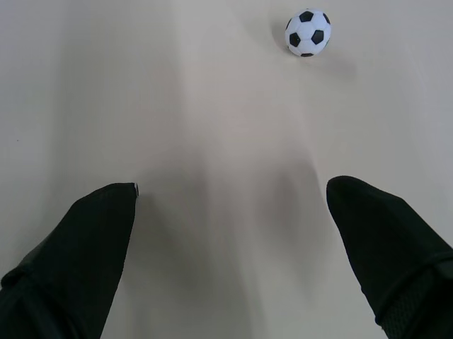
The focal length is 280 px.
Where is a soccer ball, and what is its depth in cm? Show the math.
Pixel: (308, 32)
Endpoints: (285, 30), (329, 36)
Span in pixels = sqrt((329 - 285)^2 + (36 - 30)^2) = 44 px
Real span ≈ 2.0 cm
Distance from the camera = focal length * real span / span in pixels = 280 * 2.0 / 44 = 12.7 cm
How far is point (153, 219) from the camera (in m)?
0.101
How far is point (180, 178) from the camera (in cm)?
10.7
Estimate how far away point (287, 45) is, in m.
0.134
